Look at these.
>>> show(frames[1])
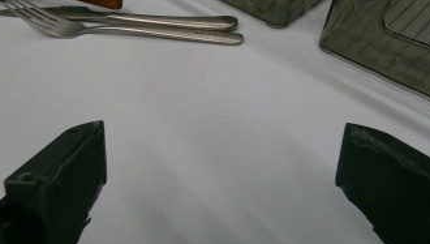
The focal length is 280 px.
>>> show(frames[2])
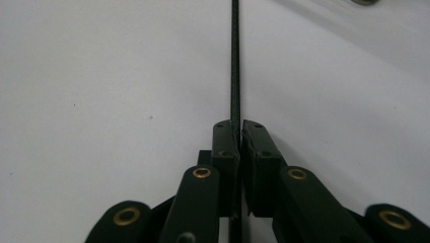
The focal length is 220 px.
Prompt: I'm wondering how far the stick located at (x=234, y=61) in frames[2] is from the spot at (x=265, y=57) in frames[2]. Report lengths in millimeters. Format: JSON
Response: {"result_mm": 18}

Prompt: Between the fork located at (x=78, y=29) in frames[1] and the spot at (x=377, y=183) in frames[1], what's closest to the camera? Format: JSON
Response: {"result": "spot at (x=377, y=183) in frames[1]"}

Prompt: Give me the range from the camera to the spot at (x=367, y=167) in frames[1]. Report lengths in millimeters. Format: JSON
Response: {"result_mm": 85}

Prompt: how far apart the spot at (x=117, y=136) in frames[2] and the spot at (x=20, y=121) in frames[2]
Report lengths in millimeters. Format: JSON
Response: {"result_mm": 60}

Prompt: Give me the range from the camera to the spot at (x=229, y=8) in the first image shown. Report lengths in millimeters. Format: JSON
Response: {"result_mm": 246}

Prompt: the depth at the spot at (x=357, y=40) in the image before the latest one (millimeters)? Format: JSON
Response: {"result_mm": 191}

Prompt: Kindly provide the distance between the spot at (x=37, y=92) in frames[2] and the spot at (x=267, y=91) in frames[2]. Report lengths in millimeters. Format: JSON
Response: {"result_mm": 135}

